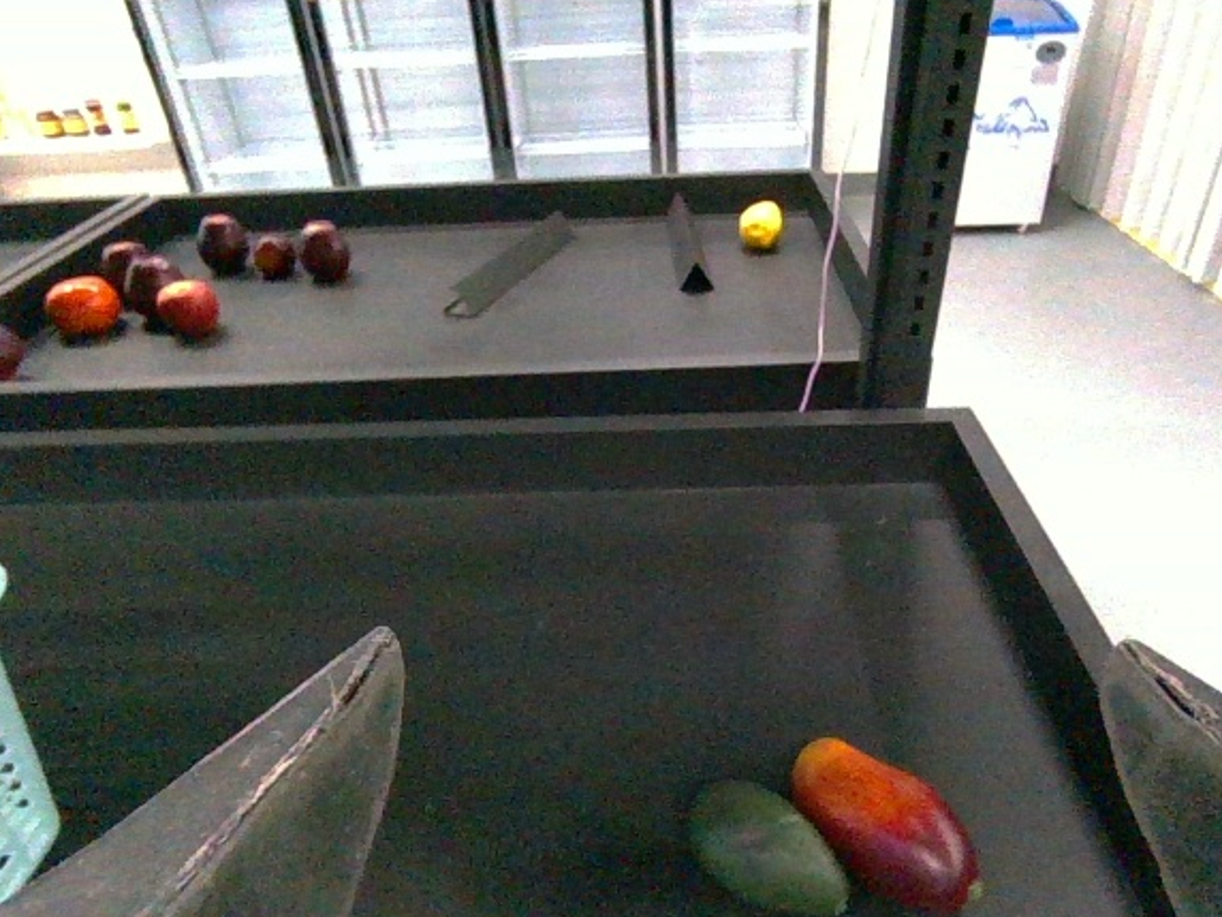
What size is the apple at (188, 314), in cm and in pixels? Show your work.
True size ≈ 7.9 cm
Edge pixels: (188, 278), (188, 336)
Size in pixels = 336 - 278 = 58 px
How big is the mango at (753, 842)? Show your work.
True size ≈ 9.8 cm
Edge pixels: (702, 791), (827, 916)
Size in pixels = √((827 - 702)² + (916 - 791)²) = 177 px
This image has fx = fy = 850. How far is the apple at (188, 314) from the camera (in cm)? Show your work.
Distance from the camera = focal length · true size / size in pixels = 850 · 7.9 / 58 = 115.8 cm
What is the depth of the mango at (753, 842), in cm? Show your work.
Distance from the camera = focal length · true size / size in pixels = 850 · 9.8 / 177 = 47.1 cm
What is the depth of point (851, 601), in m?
0.704
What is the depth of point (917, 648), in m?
0.657
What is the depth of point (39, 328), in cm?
118.7
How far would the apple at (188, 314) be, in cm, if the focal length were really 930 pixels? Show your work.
Distance from the camera = focal length · true size / size in pixels = 930 · 7.9 / 58 = 126.7 cm
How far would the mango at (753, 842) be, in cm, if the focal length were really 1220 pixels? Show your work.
Distance from the camera = focal length · true size / size in pixels = 1220 · 9.8 / 177 = 67.5 cm
